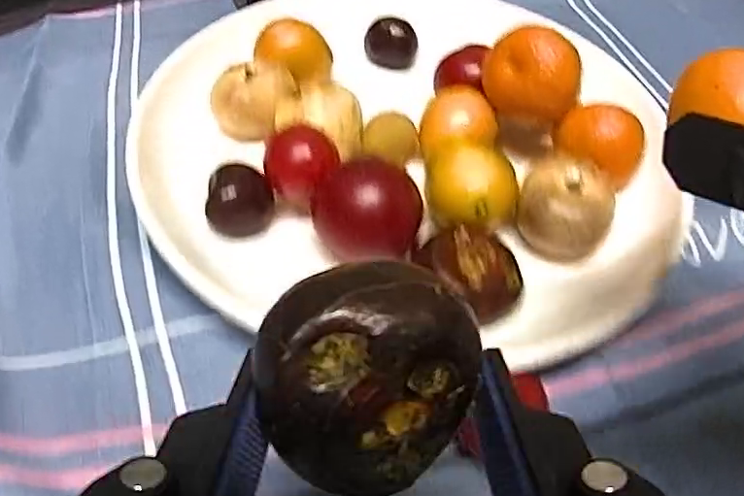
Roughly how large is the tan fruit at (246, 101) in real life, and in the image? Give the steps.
Physical span ~ 3.9 cm
Edges: (226, 133), (273, 62)
Span in the image = sqrt((273 - 226)**2 + (133 - 62)**2) = 85 px
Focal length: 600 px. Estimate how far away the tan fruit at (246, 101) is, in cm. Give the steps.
Distance from the camera = focal length * physical span / span in the image = 600 * 3.9 / 85 = 27.5 cm
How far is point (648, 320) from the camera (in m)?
0.225
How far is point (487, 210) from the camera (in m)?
0.224
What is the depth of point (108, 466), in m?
0.175
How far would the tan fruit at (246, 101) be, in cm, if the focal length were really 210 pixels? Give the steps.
Distance from the camera = focal length * physical span / span in the image = 210 * 3.9 / 85 = 9.6 cm
